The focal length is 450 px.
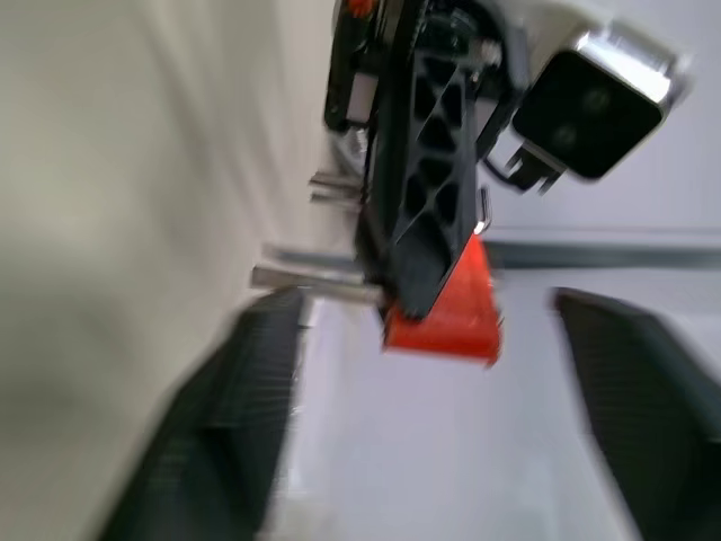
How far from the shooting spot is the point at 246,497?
67 mm

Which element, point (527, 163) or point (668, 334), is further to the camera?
point (527, 163)

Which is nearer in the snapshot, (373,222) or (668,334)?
(668,334)

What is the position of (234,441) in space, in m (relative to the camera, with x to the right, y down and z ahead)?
(-0.017, 0.024, 0.061)

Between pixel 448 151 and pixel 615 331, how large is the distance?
52 mm

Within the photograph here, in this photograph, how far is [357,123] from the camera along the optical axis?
141mm

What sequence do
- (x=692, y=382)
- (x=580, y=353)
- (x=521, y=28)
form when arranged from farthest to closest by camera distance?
(x=521, y=28), (x=580, y=353), (x=692, y=382)

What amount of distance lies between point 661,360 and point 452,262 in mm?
44

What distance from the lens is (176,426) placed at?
6.0 cm

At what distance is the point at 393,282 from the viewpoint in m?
0.101

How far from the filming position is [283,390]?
80 mm

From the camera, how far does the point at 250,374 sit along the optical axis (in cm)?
6.7

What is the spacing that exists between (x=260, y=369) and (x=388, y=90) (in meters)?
0.077

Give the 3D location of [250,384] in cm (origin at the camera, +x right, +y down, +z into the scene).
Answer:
(-1.6, 1.7, 6.7)

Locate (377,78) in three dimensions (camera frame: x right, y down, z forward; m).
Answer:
(0.006, -0.054, 0.124)

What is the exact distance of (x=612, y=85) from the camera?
14.1cm

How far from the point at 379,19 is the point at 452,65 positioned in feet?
0.081

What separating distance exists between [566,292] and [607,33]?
10.1 centimetres

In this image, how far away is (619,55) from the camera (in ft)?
0.460

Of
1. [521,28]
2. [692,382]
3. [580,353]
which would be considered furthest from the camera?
[521,28]

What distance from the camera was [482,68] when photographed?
0.128m

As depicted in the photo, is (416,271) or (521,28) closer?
(416,271)
